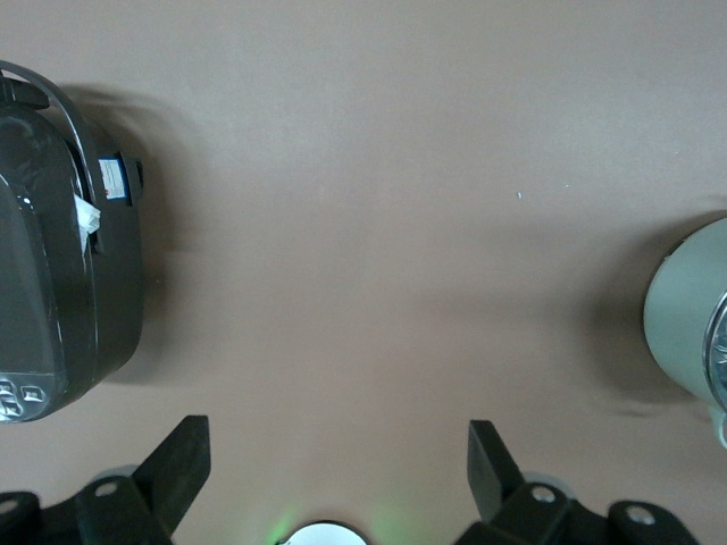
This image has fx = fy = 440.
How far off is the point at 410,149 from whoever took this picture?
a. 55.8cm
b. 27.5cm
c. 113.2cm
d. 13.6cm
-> a
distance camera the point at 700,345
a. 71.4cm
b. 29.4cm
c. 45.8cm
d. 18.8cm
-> c
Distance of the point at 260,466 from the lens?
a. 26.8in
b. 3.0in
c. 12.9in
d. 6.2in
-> a
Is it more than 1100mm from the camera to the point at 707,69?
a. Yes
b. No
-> b
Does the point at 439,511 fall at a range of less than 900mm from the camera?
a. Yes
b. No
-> a
